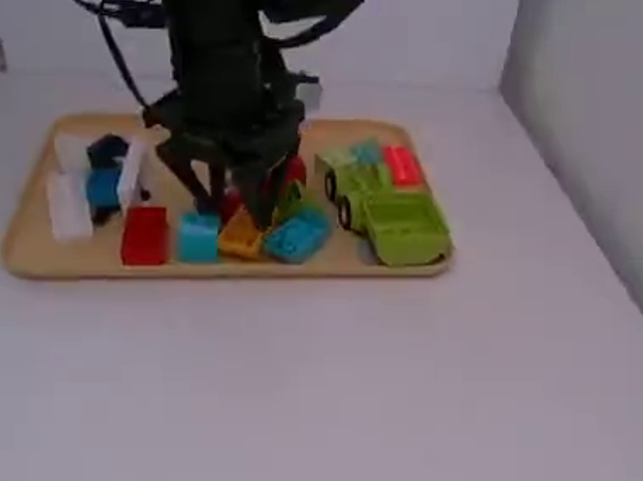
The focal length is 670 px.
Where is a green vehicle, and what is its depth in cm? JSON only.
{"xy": [405, 220], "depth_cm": 59.0}
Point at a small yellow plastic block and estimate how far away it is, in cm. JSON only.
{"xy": [238, 240], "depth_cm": 55.1}
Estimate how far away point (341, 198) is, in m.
0.621
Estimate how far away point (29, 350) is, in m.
0.466
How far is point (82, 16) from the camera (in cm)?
77.3
